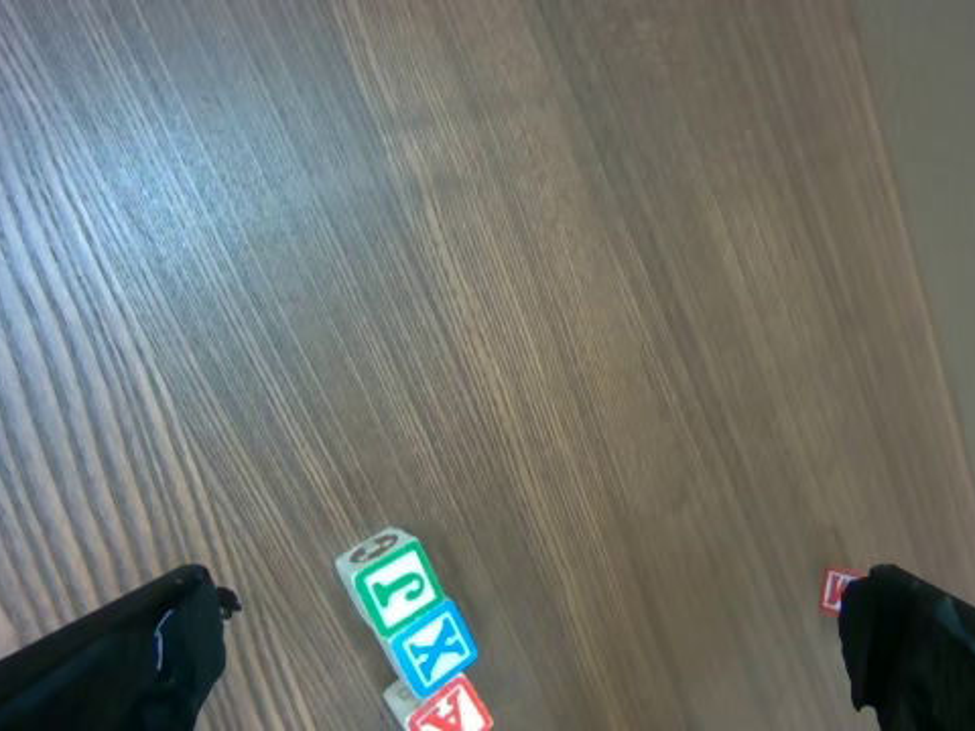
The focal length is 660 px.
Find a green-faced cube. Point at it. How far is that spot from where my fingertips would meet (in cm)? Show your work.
Where the fingertips would meet: at (536, 600), depth ≈ 9.5 cm
Green-faced cube: at (386, 571), depth ≈ 25.8 cm
Forward = object depth - fingertip depth = 25.8 - 9.5 = 16.3 cm
Right of the fingertips ≈ -6.0 cm
Down from the fingertips ≈ 4.6 cm
Distance = √(forward² + right² + down²) = √(16.3² + (-6.0)² + 4.6²) = 18.0 cm
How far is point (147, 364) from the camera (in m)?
0.246
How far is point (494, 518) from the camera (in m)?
0.315
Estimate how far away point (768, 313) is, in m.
0.417
